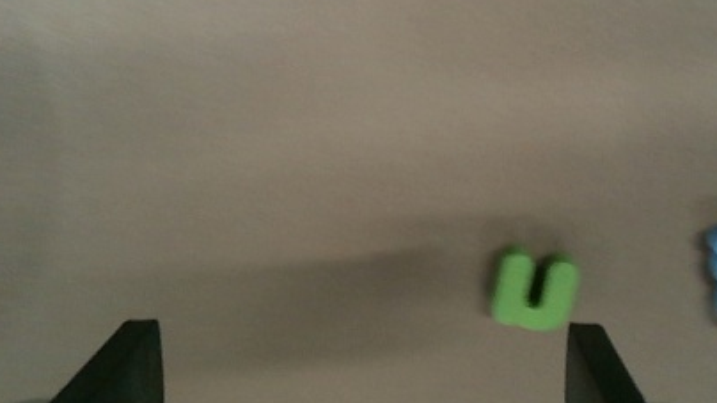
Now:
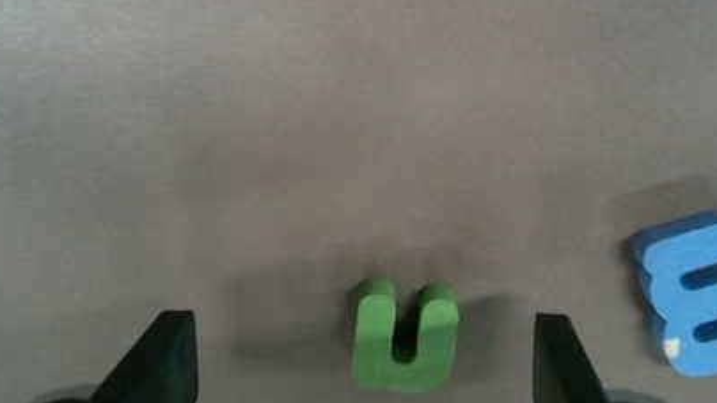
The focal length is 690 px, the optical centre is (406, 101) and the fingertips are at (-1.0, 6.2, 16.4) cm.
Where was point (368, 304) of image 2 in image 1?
[510, 261]
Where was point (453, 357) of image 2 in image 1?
[572, 306]
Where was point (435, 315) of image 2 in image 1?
[561, 274]
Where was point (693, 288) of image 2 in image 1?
out of view
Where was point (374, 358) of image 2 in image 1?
[510, 302]
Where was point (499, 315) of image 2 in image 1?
[603, 279]
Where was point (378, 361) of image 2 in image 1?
[514, 305]
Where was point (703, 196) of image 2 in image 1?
out of view
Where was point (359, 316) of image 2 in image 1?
[501, 270]
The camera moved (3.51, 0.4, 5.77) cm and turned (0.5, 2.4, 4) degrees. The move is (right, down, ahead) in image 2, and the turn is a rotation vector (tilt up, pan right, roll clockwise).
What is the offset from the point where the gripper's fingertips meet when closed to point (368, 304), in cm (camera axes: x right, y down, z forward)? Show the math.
Match in image 1: (510, 261)
Lens distortion: small
Without the rotation = (510, 261) rotated by (-0.5, -2.4, -4) degrees = (492, 260)
Disparity in x = 492 - 368 = 124 px
Pixels from centre = 492 - 406 = 86 px
Depth = (focal length × move right - pixels from centre × move ahead) / disparity = (690 × 3.51 - 86 × 5.77) / 124 = (2421.9 - 496.22) / 124 = 1925.68 / 124 = 15.5 cm
Right of the camera = (x - centre x) × depth / focal length = (368 - 406) × 15.5 / 690 = -0.9 cm
Down from the camera = (y - centre y) × depth / focal length = (304 - 101) × 15.5 / 690 = 4.6 cm
From the fingertips = (right, down, depth) - fingertips = (-0.9, 4.6, 15.5) - (-1.0, 6.2, 16.4) = (0.1, -1.6, -0.9) cm
Would the fingertips close on that exact spot? maybe
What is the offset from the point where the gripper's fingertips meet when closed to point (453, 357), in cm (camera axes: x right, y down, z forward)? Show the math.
Match in image 1: (572, 306)
Lens distortion: small
Without the rotation = (572, 306) rotated by (-0.5, -2.4, -4) degrees = (556, 300)
Disparity in x = 556 - 453 = 103 px
Pixels from centre = 556 - 406 = 150 px
Depth = (focal length × move right - pixels from centre × move ahead) / disparity = (690 × 3.51 - 150 × 5.77) / 103 = (2421.9 - 865.5) / 103 = 1556.4 / 103 = 15.1 cm
Right of the camera = (x - centre x) × depth / focal length = (453 - 406) × 15.1 / 690 = 1.0 cm
Down from the camera = (y - centre y) × depth / focal length = (357 - 101) × 15.1 / 690 = 5.6 cm
From the fingertips = (right, down, depth) - fingertips = (1.0, 5.6, 15.1) - (-1.0, 6.2, 16.4) = (2.0, -0.6, -1.3) cm
Would the fingertips close on that exact spot? maybe
